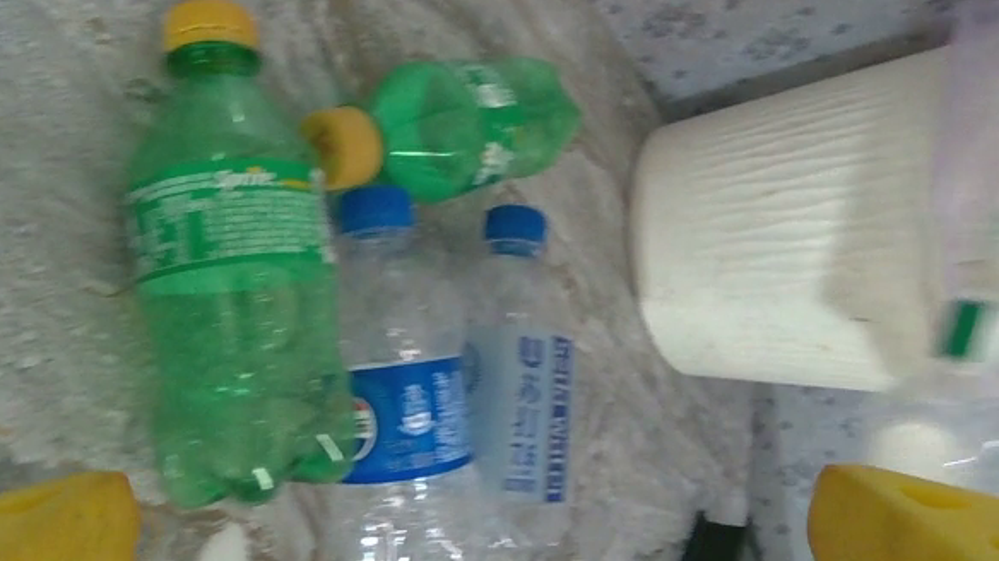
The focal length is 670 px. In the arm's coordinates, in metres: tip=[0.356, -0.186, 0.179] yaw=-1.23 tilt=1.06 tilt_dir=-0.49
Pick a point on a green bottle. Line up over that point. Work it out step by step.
Green bottle: pixel (230, 231)
Going straight down, the gripper lands at: (20, 439)
Gap right in the image: about 0.029 m
Gap up in the image: about 0.058 m
Image right, in the arm's axes = (cos(yaw), sin(yaw)) = (cos(-1.23), sin(-1.23)) = (0.334, -0.942)
Image up, in the arm's axes = (-sin(yaw), cos(yaw)) = (0.942, 0.334)
Move = gap right * image right + gap up * image up = 0.029 * (0.334, -0.942) + 0.058 * (0.942, 0.334) = (0.064, -0.008) m
Goal = tip + move = (0.356, -0.186) + (0.064, -0.008) = (0.420, -0.194) m
Length of the move = sqrt(0.064^2 + (-0.008)^2) = 0.064 m
Already lined up (within 0.02 m)? 0.064 >= 0.02, so no
